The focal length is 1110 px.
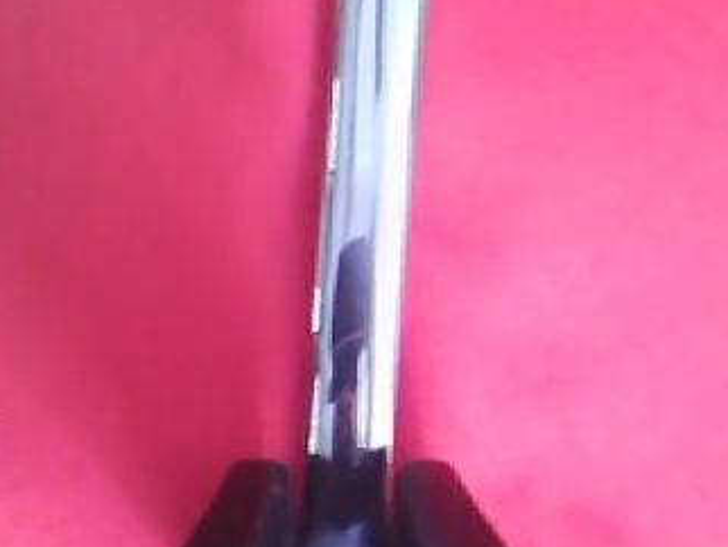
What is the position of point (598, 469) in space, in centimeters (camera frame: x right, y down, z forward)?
(2.5, 2.1, 12.2)

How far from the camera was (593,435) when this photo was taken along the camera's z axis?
0.122 meters

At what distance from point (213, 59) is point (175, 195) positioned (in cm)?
1.5

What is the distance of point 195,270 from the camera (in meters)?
0.119

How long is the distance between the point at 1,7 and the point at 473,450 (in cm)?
6.9

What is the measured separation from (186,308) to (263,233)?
1.1 centimetres

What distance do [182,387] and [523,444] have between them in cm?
3.7

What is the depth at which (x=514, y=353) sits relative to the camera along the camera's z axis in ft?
0.399

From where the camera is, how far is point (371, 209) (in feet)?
0.387

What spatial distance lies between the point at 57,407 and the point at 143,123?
0.032 m

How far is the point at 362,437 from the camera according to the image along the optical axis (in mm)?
118

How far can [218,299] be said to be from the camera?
0.119 m

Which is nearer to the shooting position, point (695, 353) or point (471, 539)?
point (471, 539)

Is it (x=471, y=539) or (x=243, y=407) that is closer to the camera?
(x=471, y=539)

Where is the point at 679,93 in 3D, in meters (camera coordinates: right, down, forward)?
(0.035, -0.020, 0.123)

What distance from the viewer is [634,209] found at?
0.402 feet

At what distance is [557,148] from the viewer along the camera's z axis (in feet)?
0.400

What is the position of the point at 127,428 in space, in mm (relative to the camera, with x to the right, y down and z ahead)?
(-25, 16, 118)

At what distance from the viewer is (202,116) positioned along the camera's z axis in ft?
0.390
